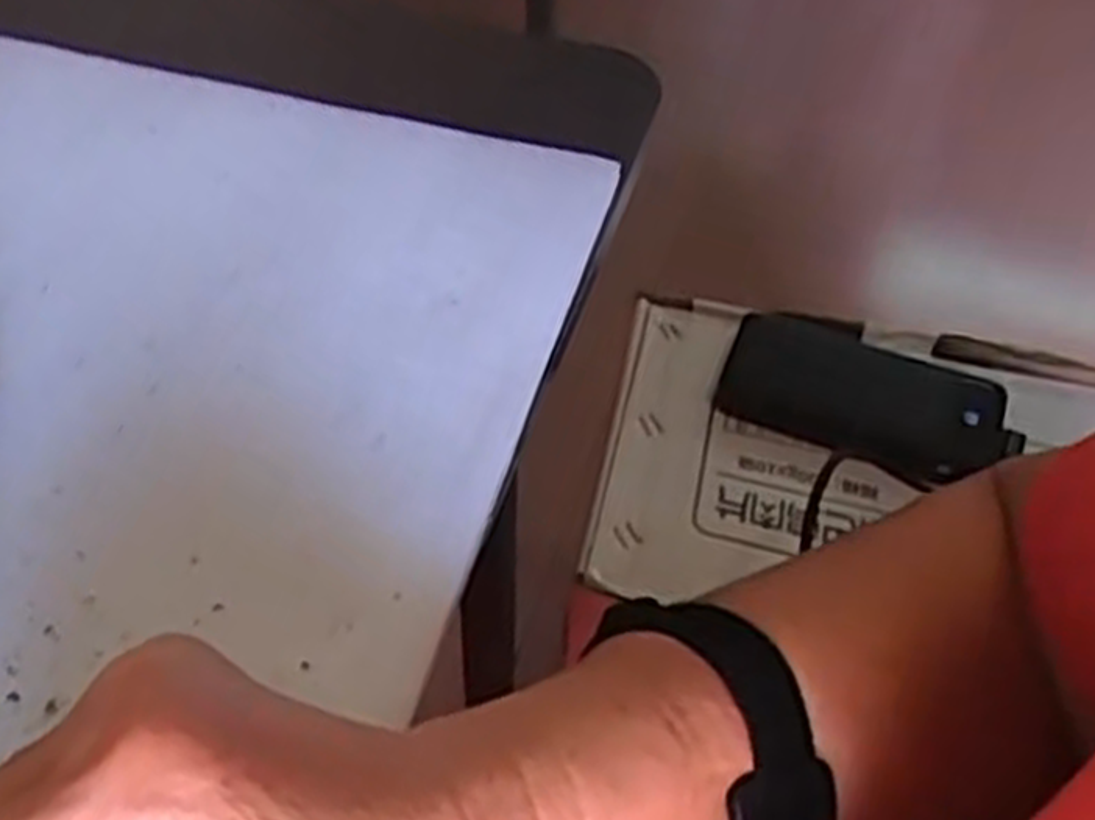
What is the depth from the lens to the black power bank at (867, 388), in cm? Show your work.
Edges: (730, 346), (1021, 452)
Real size across the line of sight ~ 18.9 cm
Size in pixels = sqrt((1021 - 730)**2 + (452 - 346)**2) = 310 px
Focal length ~ 1200 px
Distance = focal length * real size / size in pixels = 1200 * 18.9 / 310 = 73.2 cm
